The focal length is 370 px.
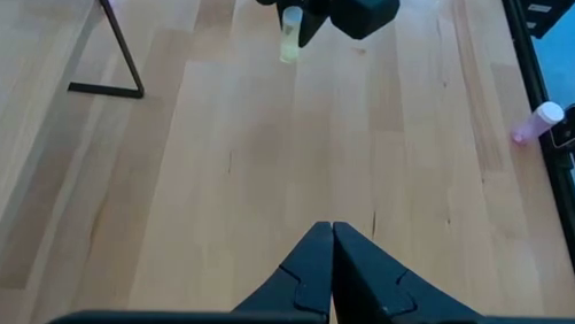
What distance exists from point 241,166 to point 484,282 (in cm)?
29.4

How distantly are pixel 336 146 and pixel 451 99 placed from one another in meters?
0.18

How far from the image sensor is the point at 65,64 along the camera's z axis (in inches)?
11.17

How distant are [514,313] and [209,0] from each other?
1.790ft

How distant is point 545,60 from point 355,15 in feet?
5.97

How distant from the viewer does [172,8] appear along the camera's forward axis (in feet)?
1.72

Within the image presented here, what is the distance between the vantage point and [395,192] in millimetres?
426

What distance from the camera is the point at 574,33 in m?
1.80

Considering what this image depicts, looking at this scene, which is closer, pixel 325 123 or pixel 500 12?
pixel 325 123

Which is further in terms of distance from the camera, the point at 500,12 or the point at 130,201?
the point at 500,12

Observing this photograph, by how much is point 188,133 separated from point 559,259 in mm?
449

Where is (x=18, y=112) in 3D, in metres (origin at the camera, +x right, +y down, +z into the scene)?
(-0.187, -0.035, 0.262)

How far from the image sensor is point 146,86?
1.503 ft

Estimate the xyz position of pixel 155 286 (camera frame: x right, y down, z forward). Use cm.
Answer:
(-12.7, 12.0, 35.5)

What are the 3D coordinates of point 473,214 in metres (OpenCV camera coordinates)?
(0.216, 0.061, 0.423)

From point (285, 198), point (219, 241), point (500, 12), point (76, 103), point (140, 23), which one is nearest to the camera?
point (219, 241)

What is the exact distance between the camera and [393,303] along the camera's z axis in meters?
0.06

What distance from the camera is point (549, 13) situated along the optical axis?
0.78 meters

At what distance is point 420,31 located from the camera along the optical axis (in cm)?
55.2

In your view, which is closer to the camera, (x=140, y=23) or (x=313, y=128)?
(x=313, y=128)

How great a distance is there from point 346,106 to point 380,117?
4.6 centimetres

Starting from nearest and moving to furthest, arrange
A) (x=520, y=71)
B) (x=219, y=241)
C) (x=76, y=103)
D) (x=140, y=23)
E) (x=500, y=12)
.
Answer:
1. (x=219, y=241)
2. (x=76, y=103)
3. (x=140, y=23)
4. (x=520, y=71)
5. (x=500, y=12)

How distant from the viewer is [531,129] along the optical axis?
449 millimetres
